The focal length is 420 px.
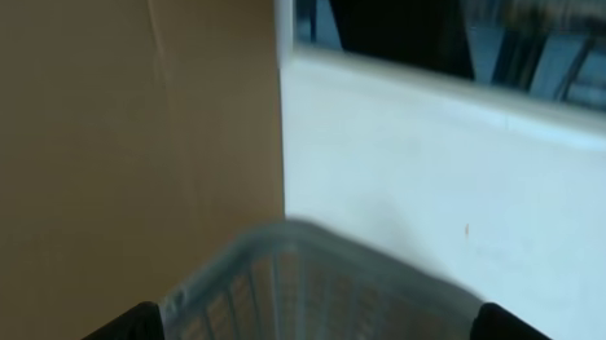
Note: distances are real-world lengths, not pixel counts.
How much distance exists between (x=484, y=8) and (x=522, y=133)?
0.166m

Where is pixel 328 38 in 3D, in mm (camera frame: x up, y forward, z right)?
(208, 665, 40)

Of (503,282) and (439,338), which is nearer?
(439,338)

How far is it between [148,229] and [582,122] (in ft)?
1.875

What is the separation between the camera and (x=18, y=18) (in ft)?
1.249

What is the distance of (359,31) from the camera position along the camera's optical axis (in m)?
0.630

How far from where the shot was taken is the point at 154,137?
54.1 cm

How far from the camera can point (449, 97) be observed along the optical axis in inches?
22.45

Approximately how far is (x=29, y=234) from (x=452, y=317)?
1.463 feet

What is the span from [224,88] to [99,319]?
0.358 m

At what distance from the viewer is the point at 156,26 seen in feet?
1.627

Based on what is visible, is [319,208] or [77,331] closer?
[77,331]

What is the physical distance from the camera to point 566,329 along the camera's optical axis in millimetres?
625

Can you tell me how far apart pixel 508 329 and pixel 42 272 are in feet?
1.696

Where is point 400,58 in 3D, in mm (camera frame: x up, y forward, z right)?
(162, 612, 143)

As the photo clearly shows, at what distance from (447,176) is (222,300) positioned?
37.4 centimetres

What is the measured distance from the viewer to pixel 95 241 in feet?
1.682

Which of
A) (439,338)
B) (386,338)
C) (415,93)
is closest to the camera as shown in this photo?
(439,338)

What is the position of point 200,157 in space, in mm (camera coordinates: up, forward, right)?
(19, 621, -150)

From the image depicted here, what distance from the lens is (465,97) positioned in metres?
0.559

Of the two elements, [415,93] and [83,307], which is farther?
[415,93]

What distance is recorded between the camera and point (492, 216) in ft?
2.012

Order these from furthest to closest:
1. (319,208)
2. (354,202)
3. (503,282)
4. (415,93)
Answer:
(319,208), (354,202), (503,282), (415,93)
